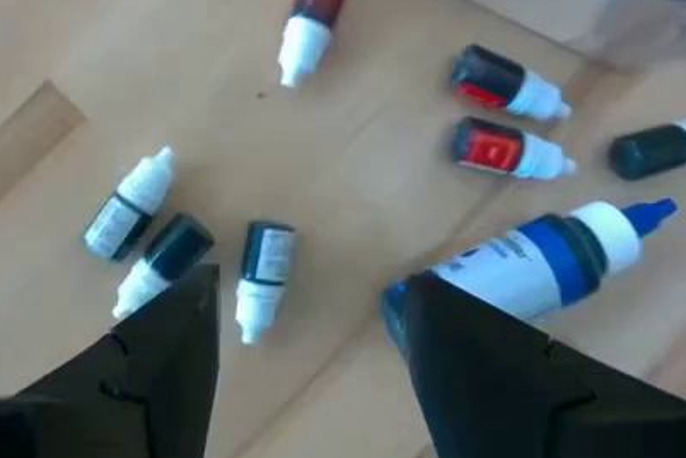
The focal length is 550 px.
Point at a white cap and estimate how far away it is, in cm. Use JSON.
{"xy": [599, 216], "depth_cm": 21.1}
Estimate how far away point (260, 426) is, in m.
0.23
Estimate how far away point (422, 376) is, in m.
0.09
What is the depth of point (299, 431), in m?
0.23
